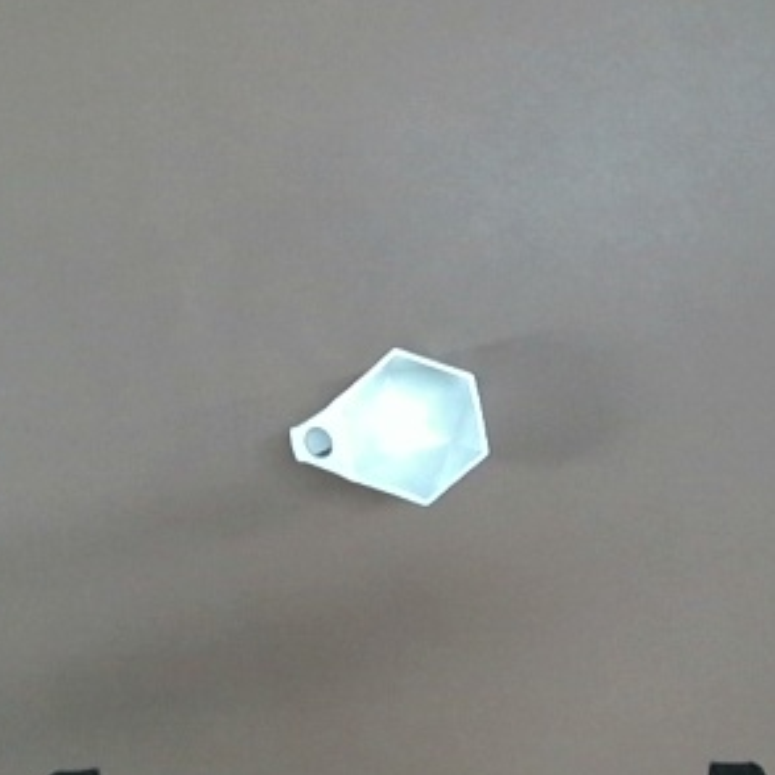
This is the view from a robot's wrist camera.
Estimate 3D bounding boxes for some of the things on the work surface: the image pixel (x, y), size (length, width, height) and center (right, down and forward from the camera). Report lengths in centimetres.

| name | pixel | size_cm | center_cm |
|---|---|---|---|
| white plastic scoop | [412, 425] | [10.9, 8.2, 5.2] | [0.8, 1.9, 62.8] |

